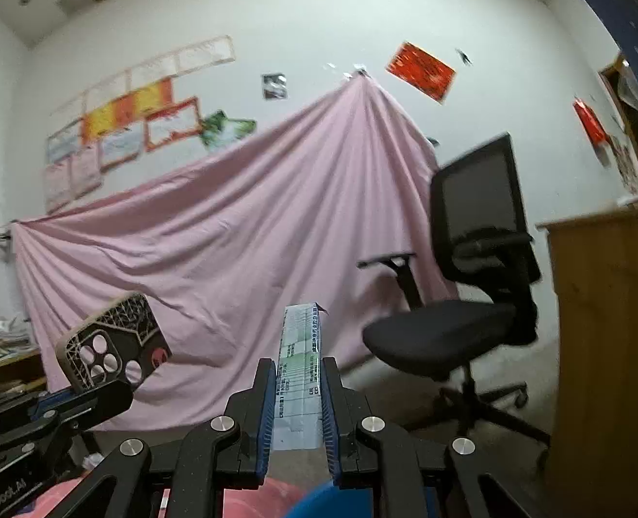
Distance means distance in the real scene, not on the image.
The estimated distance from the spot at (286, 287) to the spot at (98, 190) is 996 millimetres.
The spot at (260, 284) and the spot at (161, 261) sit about 408 millimetres from each other.
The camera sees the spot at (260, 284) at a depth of 1092 millimetres.
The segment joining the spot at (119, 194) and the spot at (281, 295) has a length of 815 millimetres.
